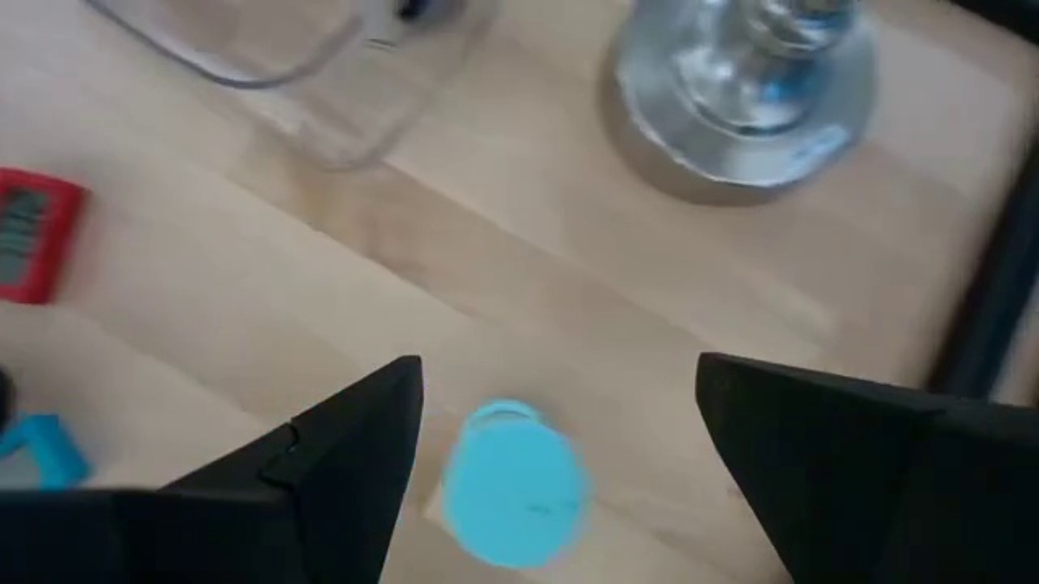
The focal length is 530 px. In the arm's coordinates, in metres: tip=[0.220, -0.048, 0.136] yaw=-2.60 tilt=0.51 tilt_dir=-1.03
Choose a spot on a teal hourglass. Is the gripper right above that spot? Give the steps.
Teal hourglass: at (512, 484)
Spot straight below the gripper: (539, 373)
Offset right in the image ≈ -0.012 m
Offset up in the image ≈ -0.032 m
Image right, in the arm's axes = (cos(yaw), sin(yaw)) = (cos(-2.60), sin(-2.60)) = (-0.857, -0.516)
Image up, in the arm's axes = (-sin(yaw), cos(yaw)) = (0.516, -0.857)
Move = offset right × image right + offset up × image up = -0.012 × (-0.857, -0.516) + (-0.032) × (0.516, -0.857) = (-0.006, 0.034) m
New position = tip + move = (0.220, -0.048) + (-0.006, 0.034) = (0.214, -0.014) m
Distance to move = √((-0.006)² + 0.034²) = 0.035 m
Lined up (within 0.02 m)? 0.035 ≥ 0.02, so no
